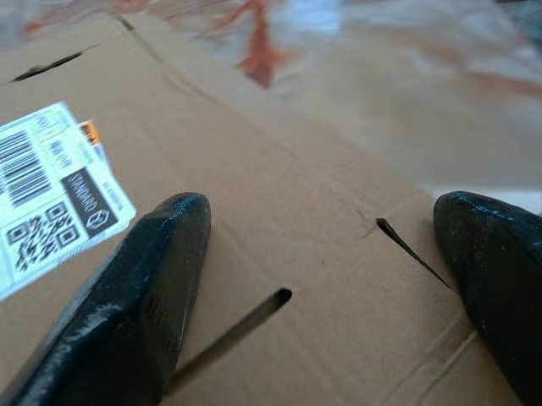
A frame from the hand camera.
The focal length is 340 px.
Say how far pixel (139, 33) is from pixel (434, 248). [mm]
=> 210 millimetres.
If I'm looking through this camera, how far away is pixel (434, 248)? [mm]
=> 99 millimetres.
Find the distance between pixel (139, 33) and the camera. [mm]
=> 215 millimetres.
